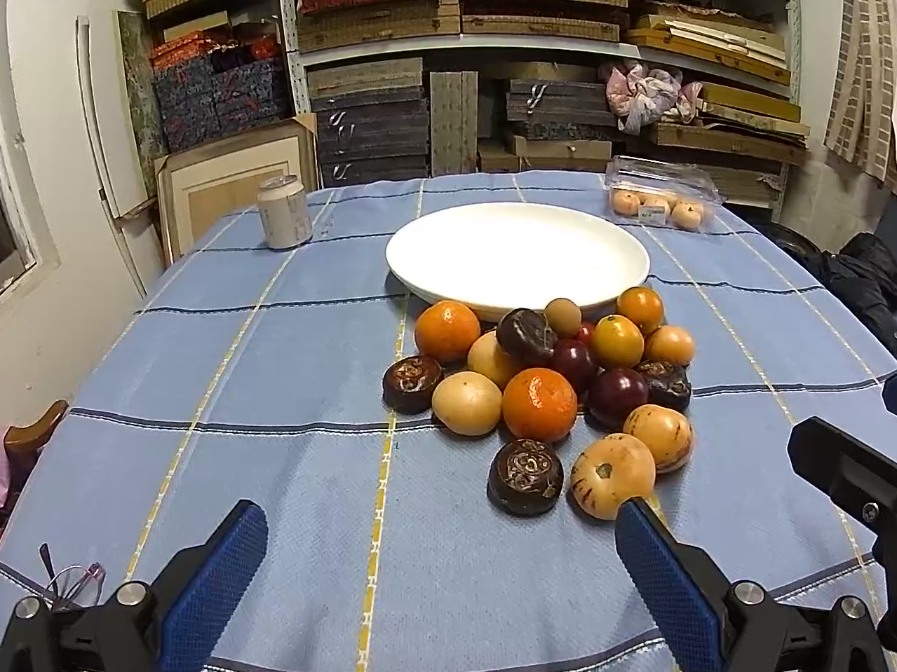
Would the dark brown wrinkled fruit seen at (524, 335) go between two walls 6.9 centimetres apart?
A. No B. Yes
B
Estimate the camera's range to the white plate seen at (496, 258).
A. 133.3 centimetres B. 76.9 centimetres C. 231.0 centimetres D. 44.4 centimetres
D
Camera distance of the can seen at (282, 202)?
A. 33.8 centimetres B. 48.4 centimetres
B
